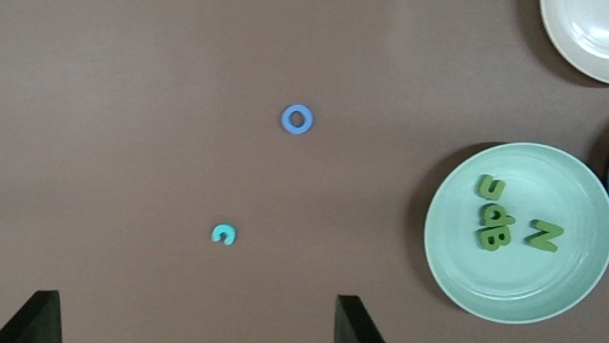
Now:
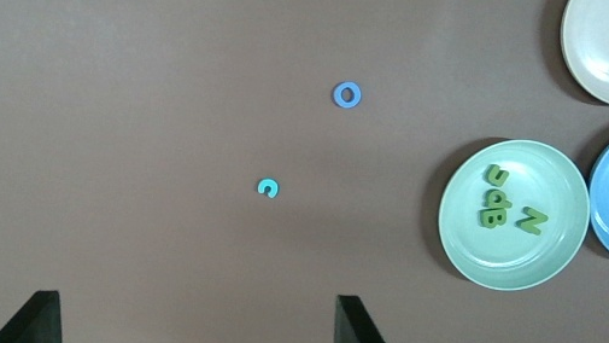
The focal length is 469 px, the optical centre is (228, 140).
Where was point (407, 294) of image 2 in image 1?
[404, 336]
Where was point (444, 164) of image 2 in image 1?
[424, 182]
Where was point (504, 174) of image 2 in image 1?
[499, 185]
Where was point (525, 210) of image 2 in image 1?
[533, 224]
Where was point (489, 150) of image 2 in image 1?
[476, 158]
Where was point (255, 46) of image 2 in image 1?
[185, 80]
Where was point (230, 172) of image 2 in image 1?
[180, 220]
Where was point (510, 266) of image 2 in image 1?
[525, 292]
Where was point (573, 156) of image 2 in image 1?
[583, 153]
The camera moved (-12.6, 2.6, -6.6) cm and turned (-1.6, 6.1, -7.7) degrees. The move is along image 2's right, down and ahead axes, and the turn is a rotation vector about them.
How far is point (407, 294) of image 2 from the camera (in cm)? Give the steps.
Same point in image 1: (404, 336)
Lens distortion: small
With the camera's turn undone = (404, 336) rotated by (1.6, -6.1, 7.7) degrees = (322, 333)
Disparity in x = 322 - 407 = -85 px
Pixels from centre = 322 - 228 = 94 px
Depth = (focal length · move right - pixels from centre · move ahead) / disparity = (469 · (-12.6) - 94 · (-6.6)) / (-85) = (-5909.4 - (-620.4)) / (-85) = -5289 / (-85) = 62.2 cm
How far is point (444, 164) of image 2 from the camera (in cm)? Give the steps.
Same point in image 1: (424, 182)
Lens distortion: small
With the camera's turn undone = (424, 182) rotated by (1.6, -6.1, 7.7) degrees = (361, 189)
Disparity in x = 361 - 444 = -83 px
Pixels from centre = 361 - 228 = 133 px
Depth = (focal length · move right - pixels from centre · move ahead) / disparity = (469 · (-12.6) - 133 · (-6.6)) / (-83) = (-5909.4 - (-877.8)) / (-83) = -5031.6 / (-83) = 60.6 cm
